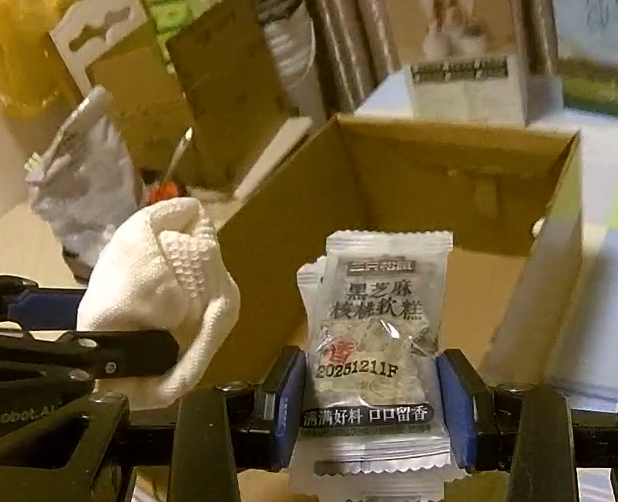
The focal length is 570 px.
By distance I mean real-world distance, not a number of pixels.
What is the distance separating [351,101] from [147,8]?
0.717 m

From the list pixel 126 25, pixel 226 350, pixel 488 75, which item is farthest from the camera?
pixel 126 25

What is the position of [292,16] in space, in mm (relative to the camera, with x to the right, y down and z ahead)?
(-56, -649, 1514)

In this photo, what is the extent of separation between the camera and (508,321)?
10.76 inches

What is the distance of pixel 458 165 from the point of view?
0.442m

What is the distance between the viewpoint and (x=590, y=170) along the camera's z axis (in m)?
0.528

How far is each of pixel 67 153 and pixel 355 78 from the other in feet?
3.175

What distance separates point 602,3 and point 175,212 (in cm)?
50.2

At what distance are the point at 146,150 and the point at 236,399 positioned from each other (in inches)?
50.35

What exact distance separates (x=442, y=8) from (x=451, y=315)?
32.3 cm

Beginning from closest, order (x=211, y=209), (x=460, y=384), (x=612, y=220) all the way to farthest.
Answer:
(x=460, y=384) < (x=612, y=220) < (x=211, y=209)

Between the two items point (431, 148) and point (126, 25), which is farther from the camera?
point (126, 25)

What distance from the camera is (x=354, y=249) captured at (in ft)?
0.510

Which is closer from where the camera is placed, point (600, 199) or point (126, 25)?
point (600, 199)

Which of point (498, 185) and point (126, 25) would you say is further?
point (126, 25)

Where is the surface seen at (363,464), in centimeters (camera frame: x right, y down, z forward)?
(1.1, 4.8, 12.4)

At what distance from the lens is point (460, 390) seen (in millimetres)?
108

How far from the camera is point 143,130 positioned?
1.269 m

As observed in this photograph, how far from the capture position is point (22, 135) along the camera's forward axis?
156.6 cm

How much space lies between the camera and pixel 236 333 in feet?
1.424

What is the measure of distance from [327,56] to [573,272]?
1460mm

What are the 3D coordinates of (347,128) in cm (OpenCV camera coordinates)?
(3.2, -10.5, 48.6)

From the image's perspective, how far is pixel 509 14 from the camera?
53.1 cm
